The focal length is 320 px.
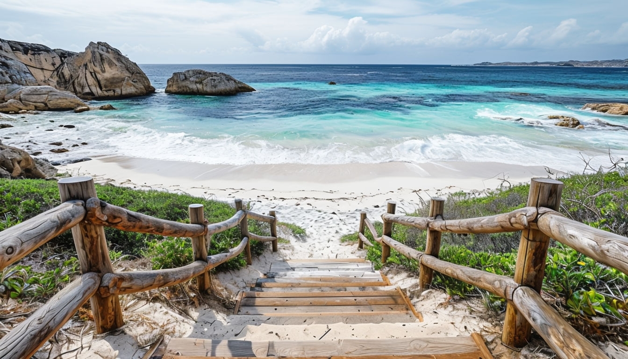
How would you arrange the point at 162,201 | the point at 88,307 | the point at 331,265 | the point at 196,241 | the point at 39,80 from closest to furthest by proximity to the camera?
the point at 88,307 → the point at 196,241 → the point at 331,265 → the point at 162,201 → the point at 39,80

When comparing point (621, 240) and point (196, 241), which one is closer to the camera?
point (621, 240)

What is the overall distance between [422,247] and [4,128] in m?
26.0

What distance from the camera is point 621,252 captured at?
5.21 ft

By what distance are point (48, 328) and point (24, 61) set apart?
145 feet

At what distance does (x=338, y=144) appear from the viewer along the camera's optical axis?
55.4 feet

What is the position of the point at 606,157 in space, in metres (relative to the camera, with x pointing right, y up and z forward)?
(13.25, 1.01, 14.61)

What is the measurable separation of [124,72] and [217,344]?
4381 centimetres

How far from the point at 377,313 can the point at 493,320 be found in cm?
113

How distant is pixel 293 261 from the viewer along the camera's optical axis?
6594 mm

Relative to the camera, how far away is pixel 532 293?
229cm

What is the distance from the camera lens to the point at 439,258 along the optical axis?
13.5 feet

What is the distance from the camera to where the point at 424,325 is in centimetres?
312

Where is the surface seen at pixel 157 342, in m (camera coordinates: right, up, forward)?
(-1.25, -1.31, 2.59)

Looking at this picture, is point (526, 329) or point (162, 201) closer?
point (526, 329)

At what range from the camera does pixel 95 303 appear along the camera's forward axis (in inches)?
98.5

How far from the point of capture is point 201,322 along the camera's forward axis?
3.27 meters

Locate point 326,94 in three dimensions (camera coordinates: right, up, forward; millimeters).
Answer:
(1546, 10591, 40250)

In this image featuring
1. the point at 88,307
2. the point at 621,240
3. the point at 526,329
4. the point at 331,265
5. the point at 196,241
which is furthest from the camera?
the point at 331,265

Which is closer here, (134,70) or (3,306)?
(3,306)

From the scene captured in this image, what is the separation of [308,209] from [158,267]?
20.3 ft

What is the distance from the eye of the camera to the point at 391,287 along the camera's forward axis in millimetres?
4484

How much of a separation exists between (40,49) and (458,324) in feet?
158
